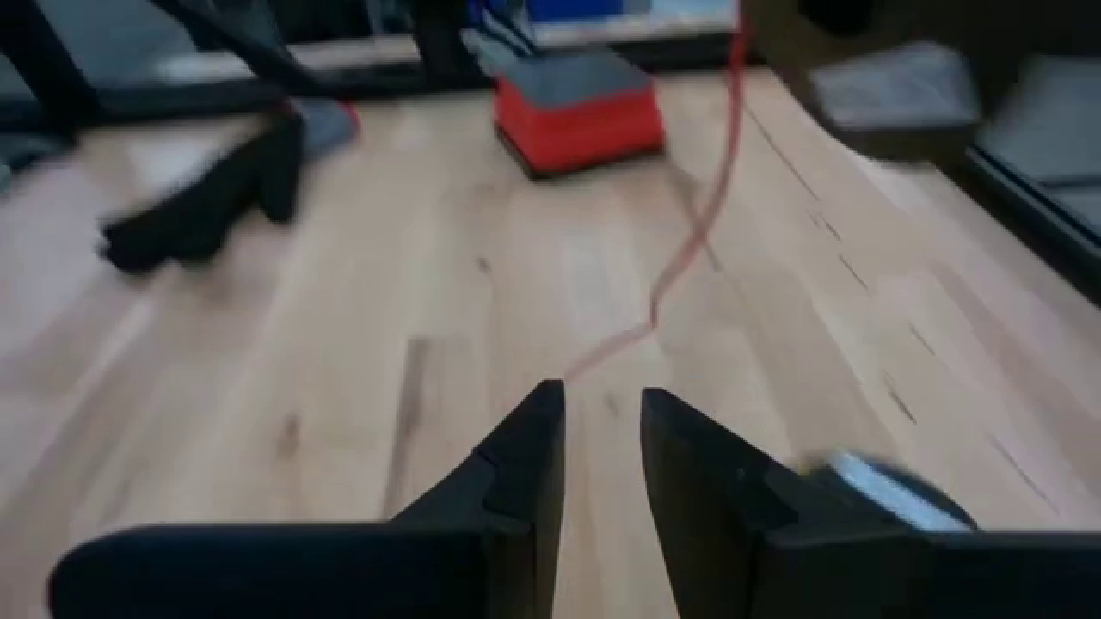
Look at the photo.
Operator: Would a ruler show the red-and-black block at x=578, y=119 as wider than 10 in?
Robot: no
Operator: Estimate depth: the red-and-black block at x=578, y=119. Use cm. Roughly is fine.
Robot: around 39 cm
